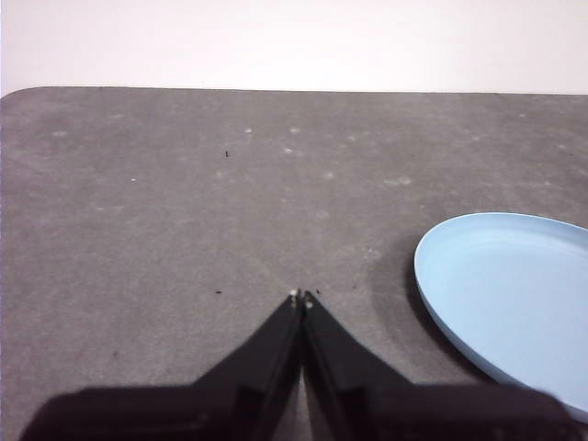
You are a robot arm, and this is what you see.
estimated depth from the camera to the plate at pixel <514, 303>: 0.303 m
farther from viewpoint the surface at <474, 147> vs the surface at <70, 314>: the surface at <474, 147>
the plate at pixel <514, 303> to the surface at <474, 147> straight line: 0.323 m
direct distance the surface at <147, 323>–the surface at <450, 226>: 0.246 m
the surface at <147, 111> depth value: 0.610 m
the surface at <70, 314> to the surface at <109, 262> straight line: 0.055 m
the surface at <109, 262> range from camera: 0.319 m
